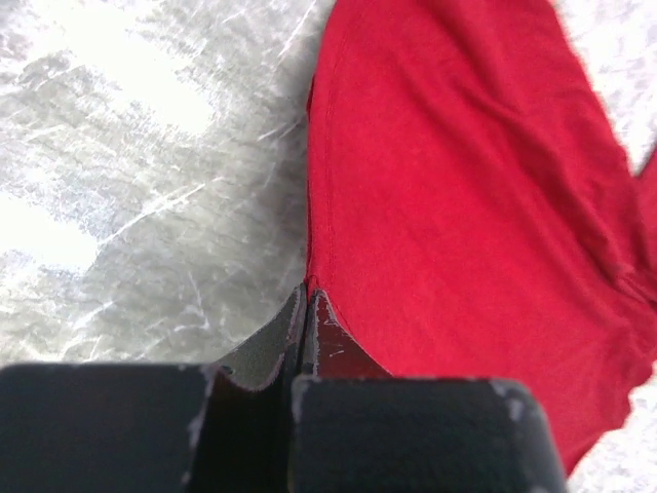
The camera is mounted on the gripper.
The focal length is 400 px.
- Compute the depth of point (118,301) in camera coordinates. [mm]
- Roughly 268 millimeters.
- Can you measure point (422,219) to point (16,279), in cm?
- About 29.9 centimeters.
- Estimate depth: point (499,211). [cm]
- Maybe 38.5 centimeters.
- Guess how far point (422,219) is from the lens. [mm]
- Approximately 355 millimeters.
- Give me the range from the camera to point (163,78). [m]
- The camera is 0.251 meters from point (163,78).
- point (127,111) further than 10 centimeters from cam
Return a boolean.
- True
